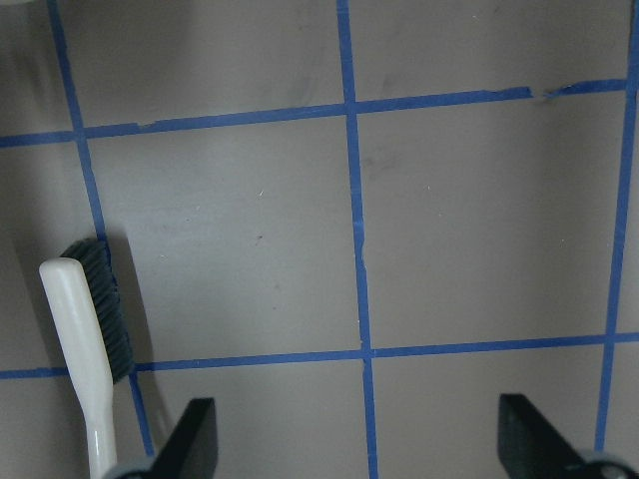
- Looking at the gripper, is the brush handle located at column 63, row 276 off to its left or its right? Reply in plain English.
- Relative to the end effector, the brush handle located at column 63, row 276 falls on the left.
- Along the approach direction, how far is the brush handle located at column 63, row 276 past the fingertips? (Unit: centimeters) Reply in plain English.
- Moving straight along its axis, the tool tip reaches the level of the brush handle located at column 63, row 276 after 23.2 cm.
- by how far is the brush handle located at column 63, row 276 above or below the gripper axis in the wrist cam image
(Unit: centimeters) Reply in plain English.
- Looking through the wrist camera, the vertical separation between the gripper's forward line and the brush handle located at column 63, row 276 is 0.3 cm up.
